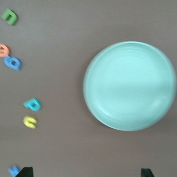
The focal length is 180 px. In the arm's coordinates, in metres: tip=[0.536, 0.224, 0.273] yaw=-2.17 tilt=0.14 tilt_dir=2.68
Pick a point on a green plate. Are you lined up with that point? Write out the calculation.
Green plate: pixel (130, 85)
Spot straight below the gripper: (92, 103)
Offset right in the picture ~ 0.087 m
Offset up in the picture ~ 0.039 m
Picture right, in the arm's axes = (cos(yaw), sin(yaw)) = (cos(-2.17), sin(-2.17)) = (-0.564, -0.826)
Picture up, in the arm's axes = (-sin(yaw), cos(yaw)) = (0.826, -0.564)
Move = offset right * picture right + offset up * picture up = 0.087 * (-0.564, -0.826) + 0.039 * (0.826, -0.564) = (-0.017, -0.094) m
Target = tip + move = (0.536, 0.224) + (-0.017, -0.094) = (0.519, 0.130) m
Length of the move = sqrt((-0.017)**2 + (-0.094)**2) = 0.096 m
Lined up (within 0.02 m)? 0.096 >= 0.02, so no
